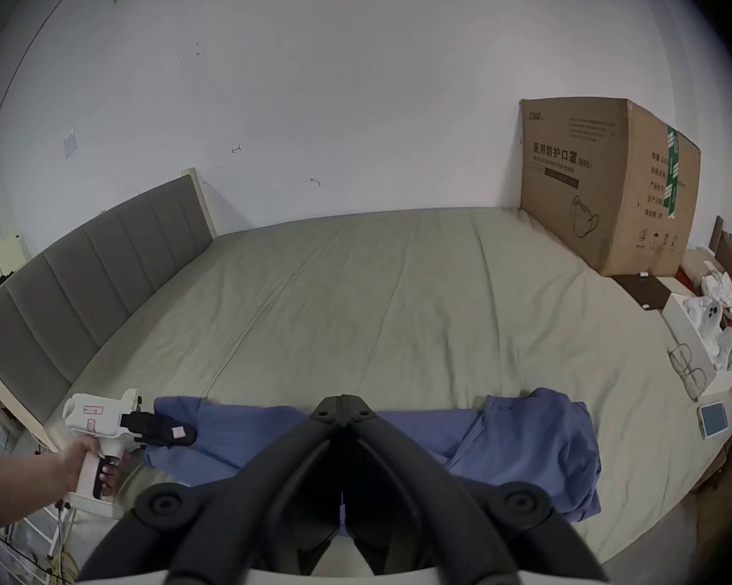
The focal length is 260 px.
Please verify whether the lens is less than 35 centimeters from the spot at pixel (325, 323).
nope
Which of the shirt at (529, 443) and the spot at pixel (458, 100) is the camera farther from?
spot at pixel (458, 100)
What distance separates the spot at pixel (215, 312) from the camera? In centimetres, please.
57.6
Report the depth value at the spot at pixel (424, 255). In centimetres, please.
69.8
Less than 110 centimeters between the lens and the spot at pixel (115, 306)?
yep
